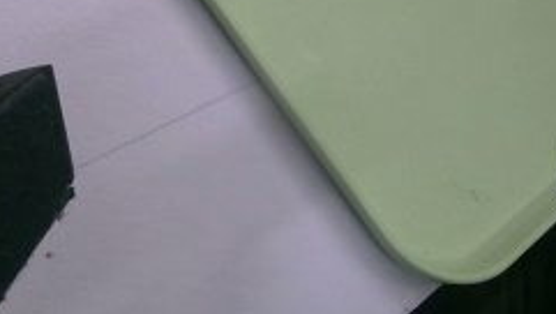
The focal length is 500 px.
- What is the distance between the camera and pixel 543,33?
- Looks like 25.5 centimetres.
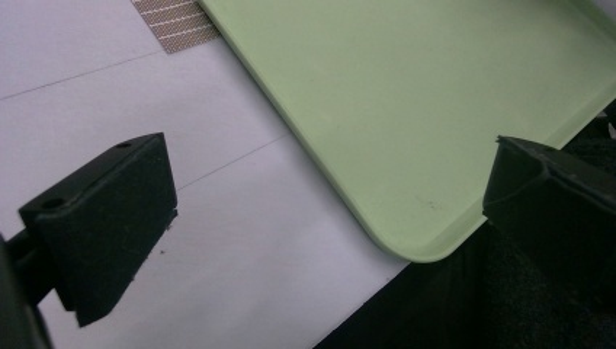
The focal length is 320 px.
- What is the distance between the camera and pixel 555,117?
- Looks like 26.4 centimetres.
